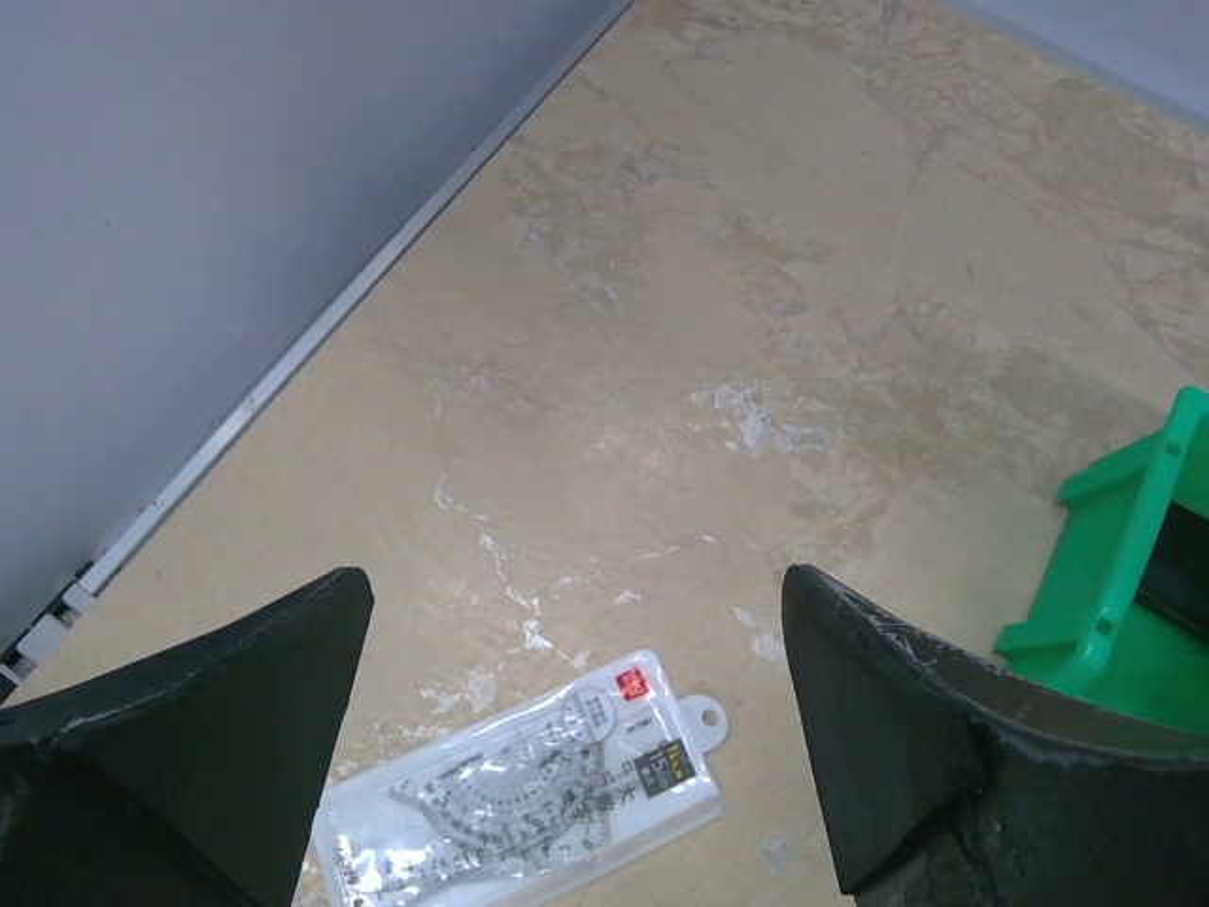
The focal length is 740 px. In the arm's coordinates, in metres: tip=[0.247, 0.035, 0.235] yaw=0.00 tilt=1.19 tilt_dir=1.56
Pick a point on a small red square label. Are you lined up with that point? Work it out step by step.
Small red square label: pixel (631, 681)
Spot straight below the gripper: (582, 673)
Gap right in the picture ≈ 0.023 m
Gap up in the picture ≈ -0.003 m
Picture right, in the arm's axes = (cos(yaw), sin(yaw)) = (cos(0.00), sin(0.00)) = (1.000, 0.000)
Picture up, in the arm's axes = (-sin(yaw), cos(yaw)) = (0.000, 1.000)
Move = gap right · picture right + gap up · picture up = 0.023 · (1.000, 0.000) + (-0.003) · (0.000, 1.000) = (0.023, -0.003) m
Target = tip + move = (0.247, 0.035) + (0.023, -0.003) = (0.270, 0.032) m
Length of the move = √(0.023² + (-0.003)²) = 0.023 m
Lined up (within 0.02 m)? 0.023 ≥ 0.02, so no
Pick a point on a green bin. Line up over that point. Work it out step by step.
Green bin: pixel (1089, 643)
Spot straight below the gripper: (582, 673)
Gap right in the picture ≈ 0.201 m
Gap up in the picture ≈ 0.004 m
Picture right, in the arm's axes = (cos(yaw), sin(yaw)) = (cos(0.00), sin(0.00)) = (1.000, 0.000)
Picture up, in the arm's axes = (-sin(yaw), cos(yaw)) = (0.000, 1.000)
Move = gap right · picture right + gap up · picture up = 0.201 · (1.000, 0.000) + 0.004 · (0.000, 1.000) = (0.201, 0.004) m
Target = tip + move = (0.247, 0.035) + (0.201, 0.004) = (0.448, 0.039) m
Length of the move = √(0.201² + 0.004²) = 0.201 m
Already lined up (within 0.02 m)? 0.201 ≥ 0.02, so no
